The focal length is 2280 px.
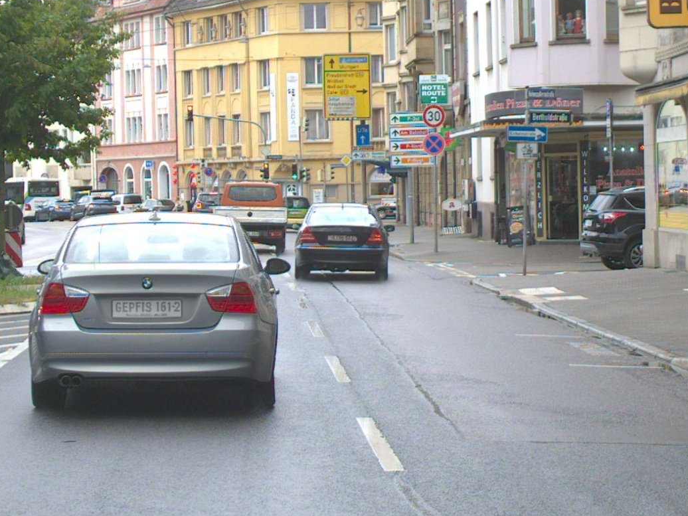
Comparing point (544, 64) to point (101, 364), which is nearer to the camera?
point (101, 364)

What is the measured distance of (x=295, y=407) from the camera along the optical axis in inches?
655

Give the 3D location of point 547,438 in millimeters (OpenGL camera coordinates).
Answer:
(1304, -1151, -14682)

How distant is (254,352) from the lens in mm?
15031

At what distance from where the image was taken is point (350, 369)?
2000cm

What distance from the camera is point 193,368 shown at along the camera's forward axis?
14940 mm

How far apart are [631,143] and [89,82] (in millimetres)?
21460

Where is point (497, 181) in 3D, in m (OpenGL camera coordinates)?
(4.93, 2.44, -73.19)

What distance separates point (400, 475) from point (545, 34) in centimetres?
4587

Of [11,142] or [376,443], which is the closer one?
[376,443]

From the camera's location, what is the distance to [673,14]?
36.5m

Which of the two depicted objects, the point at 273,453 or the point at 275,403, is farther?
the point at 275,403

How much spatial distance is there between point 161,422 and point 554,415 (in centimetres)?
292

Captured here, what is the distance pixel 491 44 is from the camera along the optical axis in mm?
73457

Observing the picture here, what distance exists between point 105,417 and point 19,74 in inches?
634

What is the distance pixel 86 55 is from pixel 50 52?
200 inches

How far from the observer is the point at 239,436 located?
1462cm

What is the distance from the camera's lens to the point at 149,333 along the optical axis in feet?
49.3

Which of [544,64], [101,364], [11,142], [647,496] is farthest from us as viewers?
[544,64]

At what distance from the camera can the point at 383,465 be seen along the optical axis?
42.3 feet

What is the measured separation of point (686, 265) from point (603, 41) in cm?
1635

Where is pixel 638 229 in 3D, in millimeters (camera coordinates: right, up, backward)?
(5769, 562, -44832)

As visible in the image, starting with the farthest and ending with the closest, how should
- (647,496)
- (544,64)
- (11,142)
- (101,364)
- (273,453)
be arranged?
(544,64), (11,142), (101,364), (273,453), (647,496)
